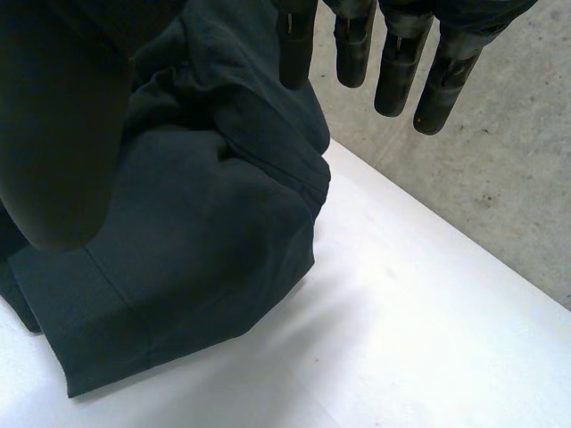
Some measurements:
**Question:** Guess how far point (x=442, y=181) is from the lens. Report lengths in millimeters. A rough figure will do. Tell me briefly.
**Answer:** About 658 mm from the camera.

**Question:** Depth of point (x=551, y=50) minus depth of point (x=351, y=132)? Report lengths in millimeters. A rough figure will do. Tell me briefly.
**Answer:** Approximately -213 mm.

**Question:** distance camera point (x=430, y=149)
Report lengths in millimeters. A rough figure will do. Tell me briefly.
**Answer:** Somewhere near 664 mm.

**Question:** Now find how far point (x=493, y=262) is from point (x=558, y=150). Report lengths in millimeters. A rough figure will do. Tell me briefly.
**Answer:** Straight line: 204 mm.

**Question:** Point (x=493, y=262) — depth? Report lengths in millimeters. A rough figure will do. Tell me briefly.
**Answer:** That's 592 mm.

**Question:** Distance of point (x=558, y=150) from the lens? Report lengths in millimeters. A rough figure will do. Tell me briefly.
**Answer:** 552 mm, roughly.

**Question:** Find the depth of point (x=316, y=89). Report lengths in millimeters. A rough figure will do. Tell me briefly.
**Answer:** Around 789 mm.

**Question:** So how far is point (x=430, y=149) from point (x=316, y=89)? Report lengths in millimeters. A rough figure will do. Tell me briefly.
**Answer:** About 286 mm.

